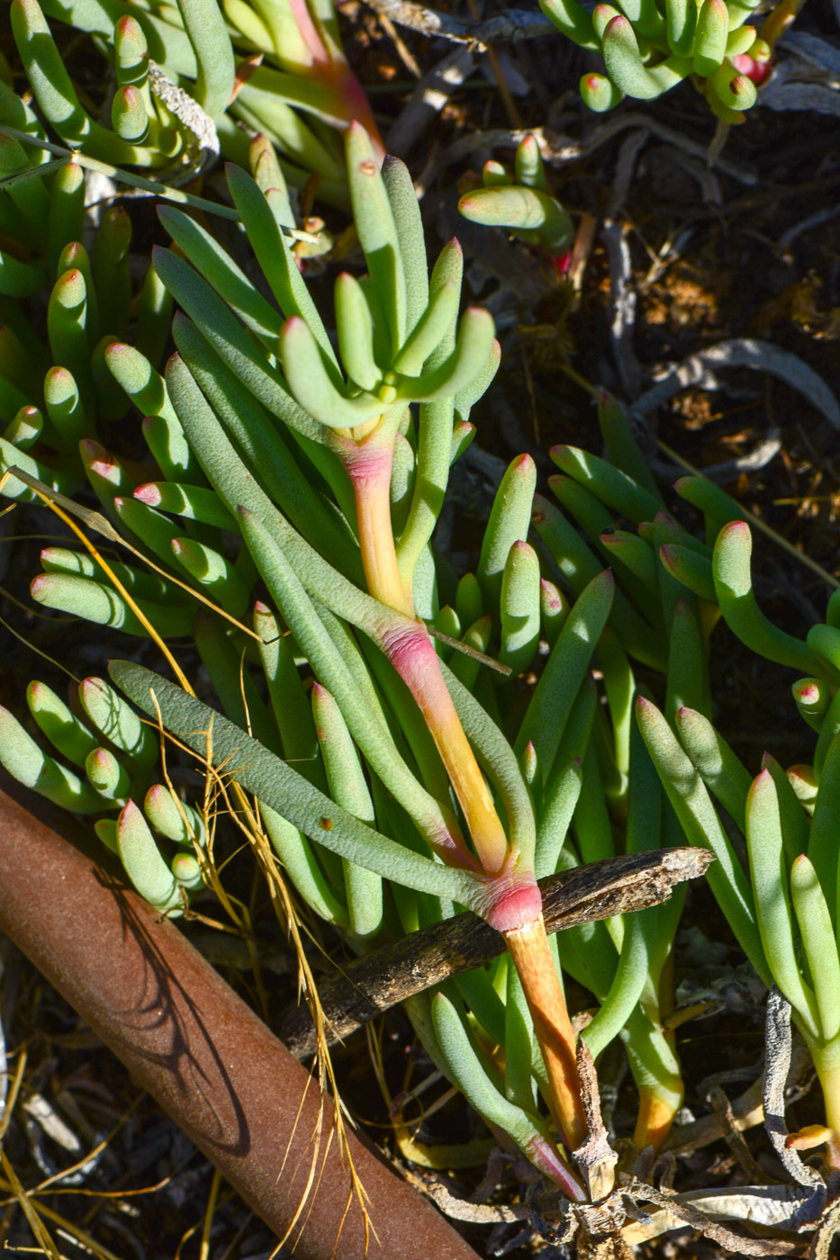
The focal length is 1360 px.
Based on the photo, the length of the weathered grey branch at (484, 942) is estimated at 3 inches.
The weathered grey branch at (484, 942) has a depth from the camera of 8 inches.
Between the yellow stem segment at (550, 1026) and the small growing shoot at (521, 202), the distance is 6 inches.
